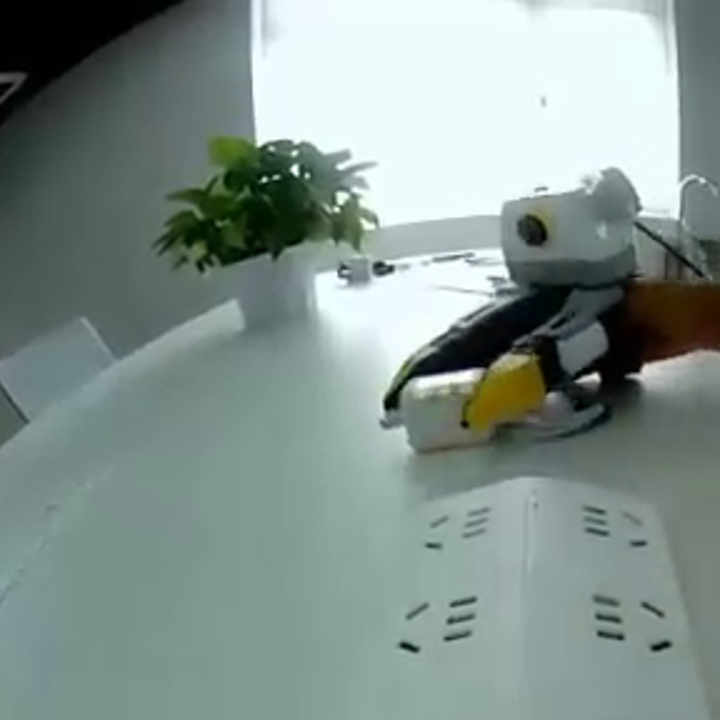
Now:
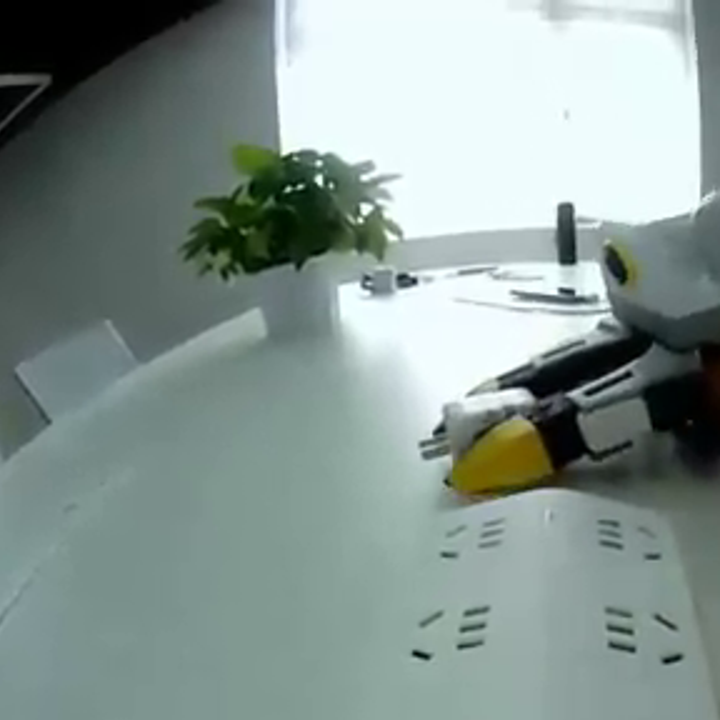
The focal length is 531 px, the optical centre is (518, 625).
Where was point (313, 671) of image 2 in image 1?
[299, 665]
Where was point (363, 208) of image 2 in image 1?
[339, 197]
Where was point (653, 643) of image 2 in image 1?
[641, 631]
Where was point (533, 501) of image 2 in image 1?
[517, 488]
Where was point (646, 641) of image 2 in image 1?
[634, 628]
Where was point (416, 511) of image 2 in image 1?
[397, 501]
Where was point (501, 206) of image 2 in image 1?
[477, 192]
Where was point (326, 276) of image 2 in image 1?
[302, 265]
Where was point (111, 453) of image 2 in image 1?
[89, 451]
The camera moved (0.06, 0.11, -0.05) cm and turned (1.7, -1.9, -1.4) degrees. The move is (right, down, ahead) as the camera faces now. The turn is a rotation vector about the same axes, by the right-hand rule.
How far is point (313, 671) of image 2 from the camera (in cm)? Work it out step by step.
Same point in image 1: (299, 665)
Lens distortion: too large to triangulate
Estimated depth ≈ 17.7 cm
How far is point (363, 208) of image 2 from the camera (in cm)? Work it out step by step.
Same point in image 1: (339, 197)
Lens distortion: too large to triangulate
Estimated depth ≈ 61.7 cm
